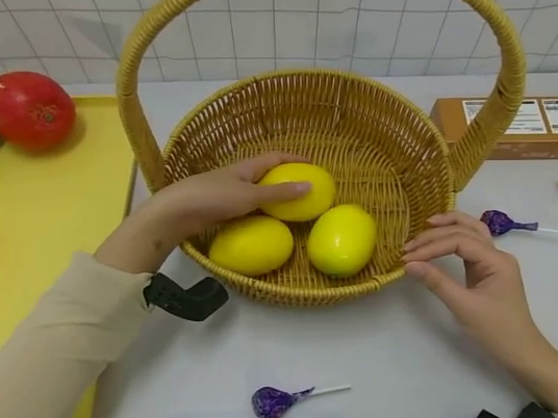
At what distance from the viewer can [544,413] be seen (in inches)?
13.63

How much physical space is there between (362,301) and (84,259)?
237mm

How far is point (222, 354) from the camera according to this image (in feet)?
1.365

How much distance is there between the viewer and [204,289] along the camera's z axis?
0.369m

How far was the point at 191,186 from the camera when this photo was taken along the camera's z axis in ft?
1.215

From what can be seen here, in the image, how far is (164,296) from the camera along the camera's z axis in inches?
14.07

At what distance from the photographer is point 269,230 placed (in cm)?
41.9

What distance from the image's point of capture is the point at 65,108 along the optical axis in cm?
52.1

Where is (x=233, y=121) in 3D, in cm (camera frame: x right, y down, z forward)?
(-4.5, -9.6, 50.8)

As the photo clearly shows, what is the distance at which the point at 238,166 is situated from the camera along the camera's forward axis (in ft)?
1.320

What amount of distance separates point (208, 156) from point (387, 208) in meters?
0.186

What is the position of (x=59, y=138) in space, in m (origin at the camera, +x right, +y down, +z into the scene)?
(-0.224, -0.079, 0.524)

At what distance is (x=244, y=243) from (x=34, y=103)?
0.268m

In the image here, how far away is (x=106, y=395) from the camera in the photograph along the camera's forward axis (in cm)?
40.1

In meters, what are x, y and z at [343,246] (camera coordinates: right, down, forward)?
(0.054, 0.034, 0.411)

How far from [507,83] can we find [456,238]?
0.393 ft
